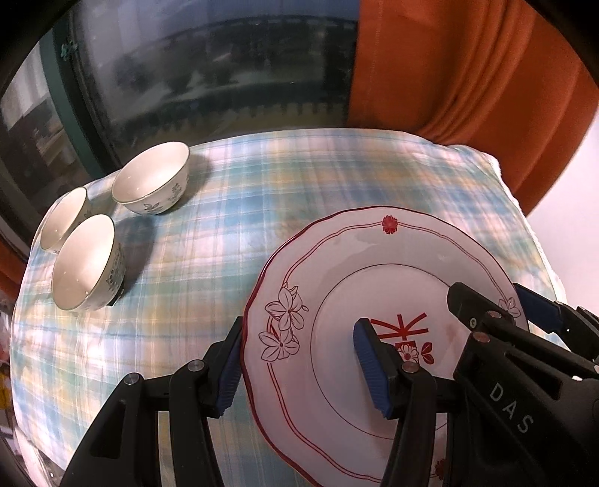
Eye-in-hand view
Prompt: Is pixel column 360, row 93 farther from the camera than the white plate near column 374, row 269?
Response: yes

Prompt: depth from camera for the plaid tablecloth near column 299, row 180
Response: 321 mm

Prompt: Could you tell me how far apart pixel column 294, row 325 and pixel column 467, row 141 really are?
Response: 580 mm

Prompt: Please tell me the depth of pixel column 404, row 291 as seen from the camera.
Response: 133 mm

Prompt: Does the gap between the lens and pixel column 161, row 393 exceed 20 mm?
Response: yes

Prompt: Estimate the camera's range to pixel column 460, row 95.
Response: 252 mm

